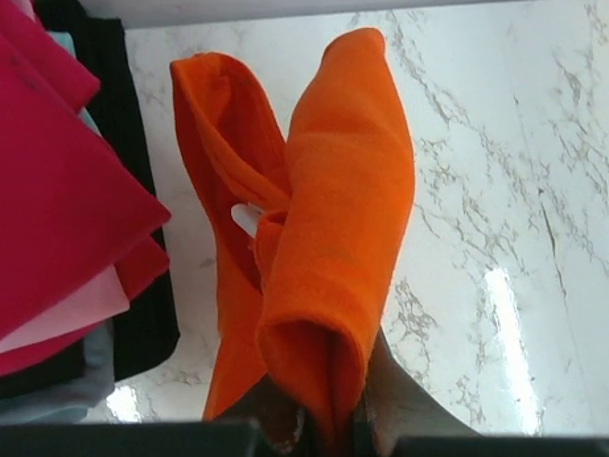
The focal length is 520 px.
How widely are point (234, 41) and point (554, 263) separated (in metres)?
0.326

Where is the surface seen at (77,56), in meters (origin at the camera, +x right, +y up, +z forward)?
(-0.141, 0.107, 0.341)

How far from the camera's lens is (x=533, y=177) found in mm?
450

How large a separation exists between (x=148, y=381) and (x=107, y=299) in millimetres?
105

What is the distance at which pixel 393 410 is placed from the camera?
0.077 meters

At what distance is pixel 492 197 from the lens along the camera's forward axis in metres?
0.437

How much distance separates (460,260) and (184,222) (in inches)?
8.71

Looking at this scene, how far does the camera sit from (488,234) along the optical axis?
43.2 centimetres

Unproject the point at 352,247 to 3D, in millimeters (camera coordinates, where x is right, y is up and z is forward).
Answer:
(10, -4, 108)

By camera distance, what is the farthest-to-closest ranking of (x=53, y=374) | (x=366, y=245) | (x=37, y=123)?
(x=53, y=374) > (x=37, y=123) > (x=366, y=245)

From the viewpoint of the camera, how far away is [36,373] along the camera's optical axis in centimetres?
28.3

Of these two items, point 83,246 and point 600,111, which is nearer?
point 83,246

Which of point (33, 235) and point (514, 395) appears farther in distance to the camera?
point (514, 395)

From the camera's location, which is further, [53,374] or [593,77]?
[593,77]

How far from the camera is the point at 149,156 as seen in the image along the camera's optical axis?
1.221 feet

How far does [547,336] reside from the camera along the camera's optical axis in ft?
1.422

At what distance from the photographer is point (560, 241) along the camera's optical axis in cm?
44.9

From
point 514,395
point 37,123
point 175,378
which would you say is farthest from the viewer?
point 514,395

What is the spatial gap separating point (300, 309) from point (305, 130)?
6.9 centimetres

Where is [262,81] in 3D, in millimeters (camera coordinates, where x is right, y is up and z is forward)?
(-31, 110, 399)

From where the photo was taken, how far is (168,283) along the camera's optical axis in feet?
1.175

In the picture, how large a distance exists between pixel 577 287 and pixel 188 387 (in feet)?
1.132

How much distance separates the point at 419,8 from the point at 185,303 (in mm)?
308
